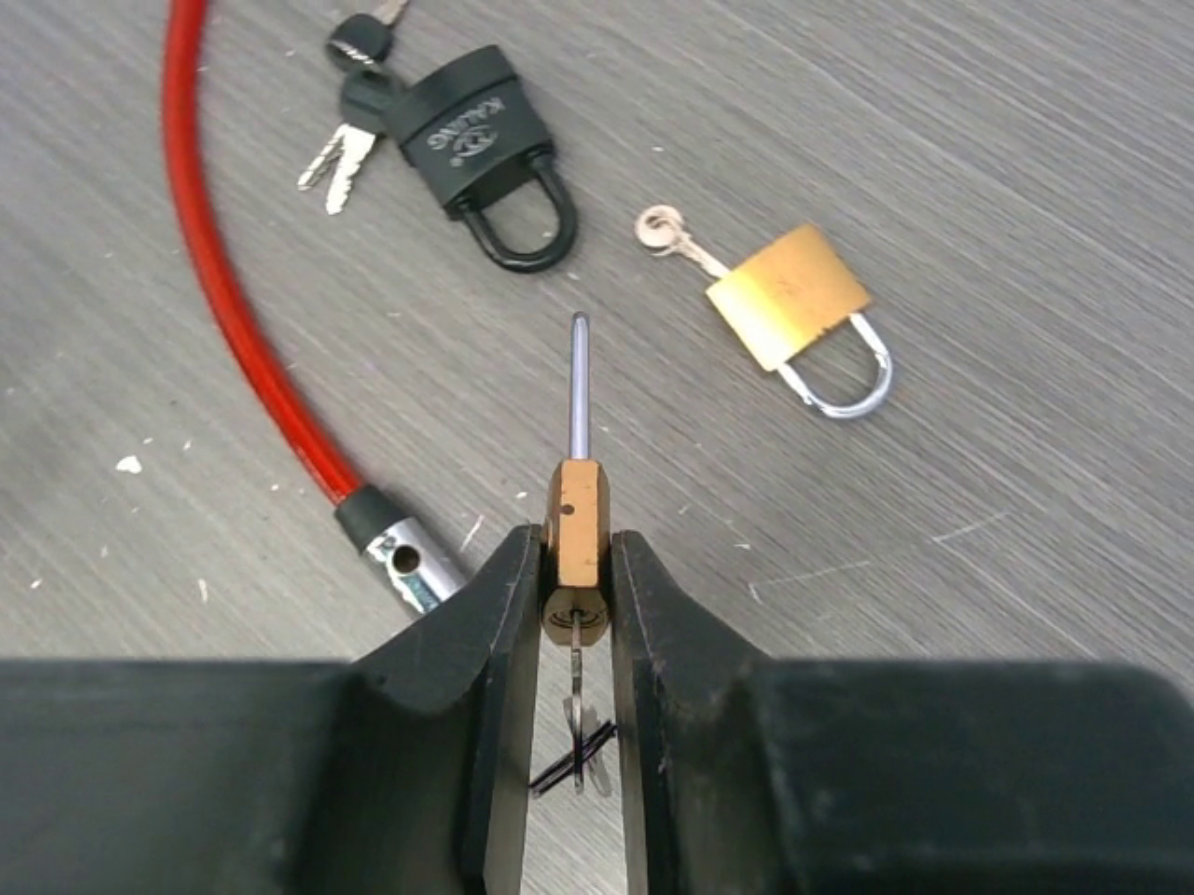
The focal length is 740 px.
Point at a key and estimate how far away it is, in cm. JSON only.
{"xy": [370, 88], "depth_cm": 30.7}
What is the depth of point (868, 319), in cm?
28.1
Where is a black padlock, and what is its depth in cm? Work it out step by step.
Pixel: (467, 125)
Opposite edges: (433, 72), (551, 265)
Size in pixels = sqrt((551 - 433)^2 + (265 - 72)^2) = 226 px
Physical size: about 9.0 cm
Distance = focal length * physical size / size in pixels = 740 * 9.0 / 226 = 29.5 cm
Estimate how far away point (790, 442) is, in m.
0.278
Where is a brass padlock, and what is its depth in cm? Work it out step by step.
Pixel: (793, 289)
Opposite edges: (735, 333), (828, 244)
Size in pixels = sqrt((828 - 735)^2 + (333 - 244)^2) = 129 px
Physical size: about 4.8 cm
Distance = focal length * physical size / size in pixels = 740 * 4.8 / 129 = 27.5 cm
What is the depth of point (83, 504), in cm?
31.0
